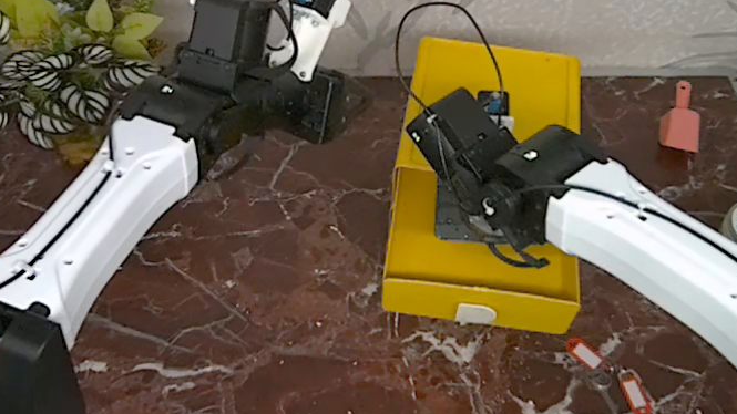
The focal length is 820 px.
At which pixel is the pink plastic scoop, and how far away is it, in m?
(679, 127), 1.156 m
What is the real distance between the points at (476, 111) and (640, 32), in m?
0.657
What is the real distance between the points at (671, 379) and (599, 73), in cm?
49.6
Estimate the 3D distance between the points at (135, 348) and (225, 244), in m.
0.172
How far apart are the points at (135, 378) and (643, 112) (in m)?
0.794
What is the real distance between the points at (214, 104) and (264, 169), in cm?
50.1
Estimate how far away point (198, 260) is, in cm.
103.3
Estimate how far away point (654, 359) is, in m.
0.939
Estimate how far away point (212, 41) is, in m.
0.662
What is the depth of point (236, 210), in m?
1.077
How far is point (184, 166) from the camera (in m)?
0.599
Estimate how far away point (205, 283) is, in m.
1.002
